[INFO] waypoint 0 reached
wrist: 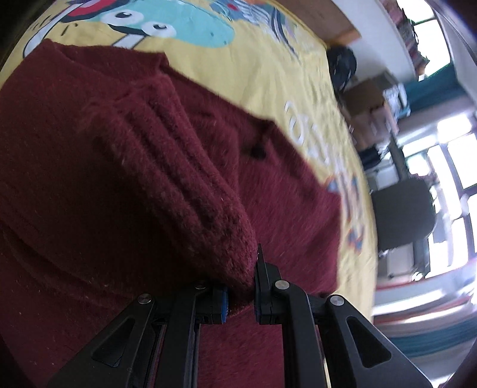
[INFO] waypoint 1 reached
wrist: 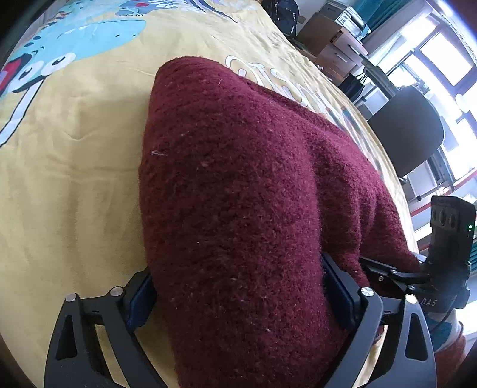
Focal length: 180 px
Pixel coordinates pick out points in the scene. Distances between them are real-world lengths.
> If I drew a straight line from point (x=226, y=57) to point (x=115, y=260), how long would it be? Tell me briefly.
31 cm or so.
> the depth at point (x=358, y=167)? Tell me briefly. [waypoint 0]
Estimated at 62 cm.
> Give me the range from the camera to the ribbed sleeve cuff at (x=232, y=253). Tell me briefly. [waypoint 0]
Approximately 8 cm.
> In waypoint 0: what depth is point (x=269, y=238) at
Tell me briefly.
Its depth is about 19 cm.
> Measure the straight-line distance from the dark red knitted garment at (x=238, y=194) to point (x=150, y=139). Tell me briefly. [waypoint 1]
Roughly 6 cm.
